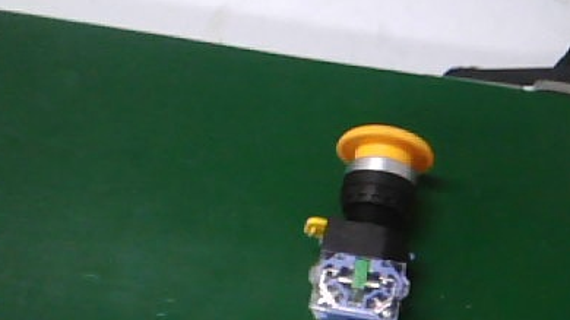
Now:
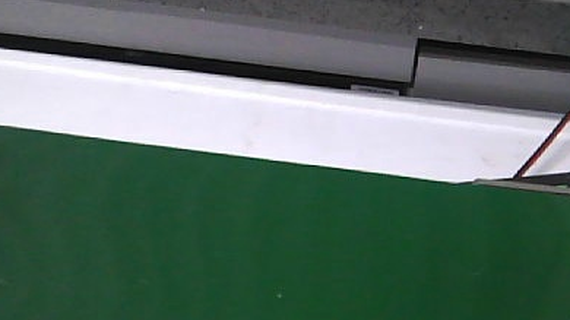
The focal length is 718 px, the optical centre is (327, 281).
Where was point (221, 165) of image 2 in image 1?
[222, 64]
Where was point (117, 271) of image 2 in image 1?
[108, 226]
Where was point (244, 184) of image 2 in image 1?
[251, 94]
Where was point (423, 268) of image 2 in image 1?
[460, 219]
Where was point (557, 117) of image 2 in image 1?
out of view
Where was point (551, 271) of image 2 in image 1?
out of view
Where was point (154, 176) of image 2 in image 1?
[142, 82]
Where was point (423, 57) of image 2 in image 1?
out of view
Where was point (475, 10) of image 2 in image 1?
out of view
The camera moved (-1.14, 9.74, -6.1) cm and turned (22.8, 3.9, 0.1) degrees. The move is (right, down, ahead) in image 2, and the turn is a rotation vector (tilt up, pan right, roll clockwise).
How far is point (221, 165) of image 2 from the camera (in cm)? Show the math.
Match in image 1: (222, 64)
Lens distortion: small
With the camera's turn undone = (222, 64) rotated by (-22.8, -3.9, -0.1) degrees = (176, 356)
Shift in y = 356 - 165 = 191 px
Pixels from centre = 356 - 281 = 75 px
Depth = (focal length × move down - pixels from centre × move ahead) / shift = (718 × 9.74 - 75 × (-6.1)) / 191 = (6993.32 - (-457.5)) / 191 = 7450.82 / 191 = 39.0 cm
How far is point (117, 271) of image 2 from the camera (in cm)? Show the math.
Match in image 1: (108, 226)
Lens distortion: small
With the camera's turn undone = (108, 226) rotated by (-22.8, -3.9, -0.1) degrees = (40, 523)
Shift in y = 523 - 271 = 252 px
Pixels from centre = 523 - 281 = 242 px
Depth = (focal length × move down - pixels from centre × move ahead) / shift = (718 × 9.74 - 242 × (-6.1)) / 252 = (6993.32 - (-1476.2)) / 252 = 8469.52 / 252 = 33.6 cm
